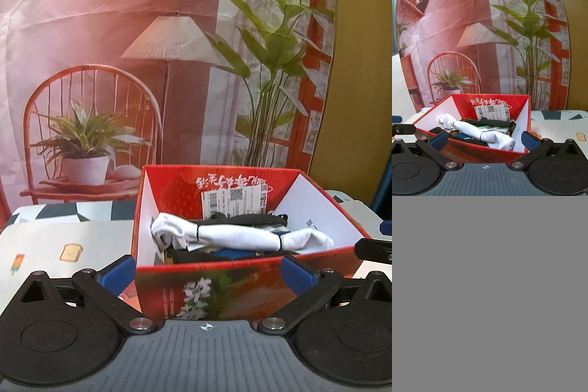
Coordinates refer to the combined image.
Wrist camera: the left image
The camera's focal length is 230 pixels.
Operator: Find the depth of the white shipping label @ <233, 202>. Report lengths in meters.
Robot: 0.429 m
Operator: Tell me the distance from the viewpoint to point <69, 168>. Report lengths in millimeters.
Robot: 579 mm
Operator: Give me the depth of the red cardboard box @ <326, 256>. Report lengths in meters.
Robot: 0.213 m
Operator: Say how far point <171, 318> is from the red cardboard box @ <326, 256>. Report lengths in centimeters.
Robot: 19.0 cm
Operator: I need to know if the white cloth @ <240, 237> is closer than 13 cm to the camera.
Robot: No
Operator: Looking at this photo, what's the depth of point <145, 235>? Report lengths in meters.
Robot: 0.260 m
